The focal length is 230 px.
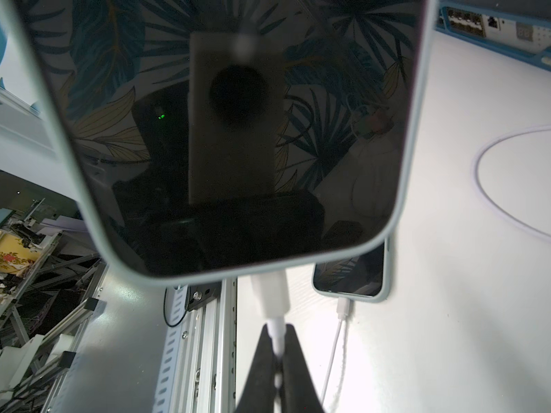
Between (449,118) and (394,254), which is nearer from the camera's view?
(394,254)

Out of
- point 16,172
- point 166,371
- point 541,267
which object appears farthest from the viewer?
point 166,371

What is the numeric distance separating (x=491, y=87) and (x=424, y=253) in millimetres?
175

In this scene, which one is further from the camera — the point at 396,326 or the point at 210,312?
the point at 210,312

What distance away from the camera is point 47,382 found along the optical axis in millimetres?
576

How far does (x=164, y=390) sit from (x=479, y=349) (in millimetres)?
354

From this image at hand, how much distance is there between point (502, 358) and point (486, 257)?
6.0 cm

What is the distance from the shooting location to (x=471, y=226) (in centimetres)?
18.0

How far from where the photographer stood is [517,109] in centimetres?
20.1

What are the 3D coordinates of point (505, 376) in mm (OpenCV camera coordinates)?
(133, 92, 134)

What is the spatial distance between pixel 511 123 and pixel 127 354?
0.604 m

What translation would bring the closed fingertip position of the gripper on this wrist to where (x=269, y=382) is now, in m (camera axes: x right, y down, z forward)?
(-0.003, -0.004, -0.030)

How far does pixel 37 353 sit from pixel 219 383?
2.681 feet

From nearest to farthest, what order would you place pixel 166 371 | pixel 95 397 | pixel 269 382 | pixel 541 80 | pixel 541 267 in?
pixel 269 382 → pixel 541 267 → pixel 541 80 → pixel 166 371 → pixel 95 397

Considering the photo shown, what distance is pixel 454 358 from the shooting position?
15.0 centimetres

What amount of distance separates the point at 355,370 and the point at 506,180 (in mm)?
183

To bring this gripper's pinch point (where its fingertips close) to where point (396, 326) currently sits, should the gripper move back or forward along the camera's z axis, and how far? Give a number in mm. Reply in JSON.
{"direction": "forward", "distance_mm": 83}

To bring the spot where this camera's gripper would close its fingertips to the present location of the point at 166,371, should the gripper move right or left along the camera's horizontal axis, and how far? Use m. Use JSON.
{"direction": "left", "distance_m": 0.153}

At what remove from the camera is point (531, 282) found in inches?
5.71

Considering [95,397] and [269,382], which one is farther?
[95,397]

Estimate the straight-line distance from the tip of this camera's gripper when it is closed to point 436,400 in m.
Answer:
0.129

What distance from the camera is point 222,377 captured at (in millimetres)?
262

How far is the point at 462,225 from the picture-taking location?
18.4 centimetres

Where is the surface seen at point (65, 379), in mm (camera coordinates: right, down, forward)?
(-470, 361, 525)

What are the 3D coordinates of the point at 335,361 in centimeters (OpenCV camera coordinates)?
(5.1, 12.1, 19.6)

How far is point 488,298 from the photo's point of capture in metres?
0.154

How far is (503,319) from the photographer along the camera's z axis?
145mm
